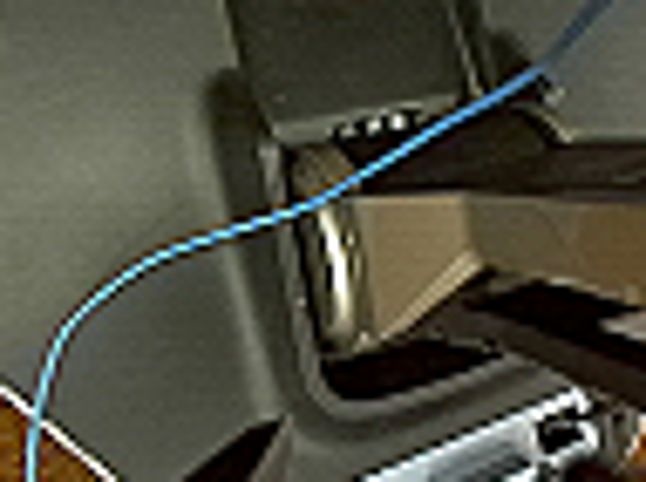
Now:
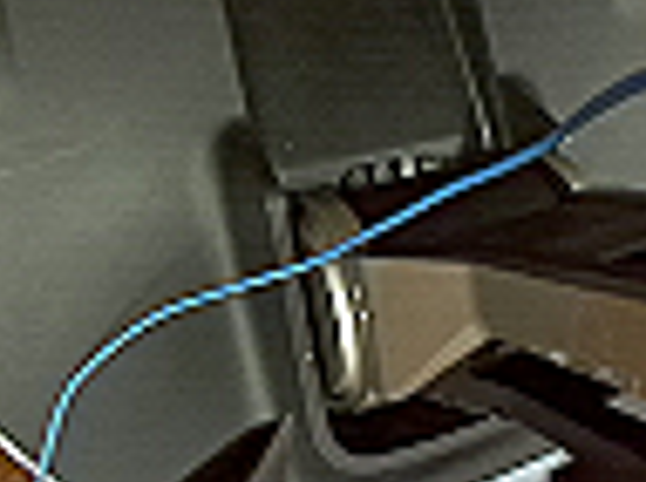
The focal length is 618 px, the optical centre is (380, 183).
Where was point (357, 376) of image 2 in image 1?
[350, 320]
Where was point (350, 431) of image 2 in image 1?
[343, 378]
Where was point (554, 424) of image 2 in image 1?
[548, 349]
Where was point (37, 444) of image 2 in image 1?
[30, 388]
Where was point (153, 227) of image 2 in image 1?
[145, 176]
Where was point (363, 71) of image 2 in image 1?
[355, 28]
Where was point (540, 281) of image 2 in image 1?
[534, 202]
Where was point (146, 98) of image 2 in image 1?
[138, 47]
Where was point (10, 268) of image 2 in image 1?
[2, 213]
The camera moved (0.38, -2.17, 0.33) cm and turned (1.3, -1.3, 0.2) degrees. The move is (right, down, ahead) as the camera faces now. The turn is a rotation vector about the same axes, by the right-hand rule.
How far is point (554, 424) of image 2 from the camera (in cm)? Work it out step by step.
Match in image 1: (548, 349)
Lens distortion: small
Without the rotation = (548, 349) rotated by (-1.3, 1.3, -0.2) degrees = (565, 365)
Shift in y = 365 - 424 = -59 px
Pixels from centre = 365 - 183 = 182 px
Depth = (focal length · move down - pixels from centre · move ahead) / shift = (618 · (-2.17) - 182 · 0.33) / (-59) = (-1341.06 - 60.06) / (-59) = -1401.12 / (-59) = 23.7 cm
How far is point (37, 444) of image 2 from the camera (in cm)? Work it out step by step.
Match in image 1: (30, 388)
Lens distortion: small
Without the rotation = (30, 388) rotated by (-1.3, 1.3, -0.2) degrees = (46, 402)
Shift in y = 402 - 444 = -42 px
Pixels from centre = 402 - 183 = 219 px
Depth = (focal length · move down - pixels from centre · move ahead) / shift = (618 · (-2.17) - 219 · 0.33) / (-42) = (-1341.06 - 72.27) / (-42) = -1413.33 / (-42) = 33.7 cm
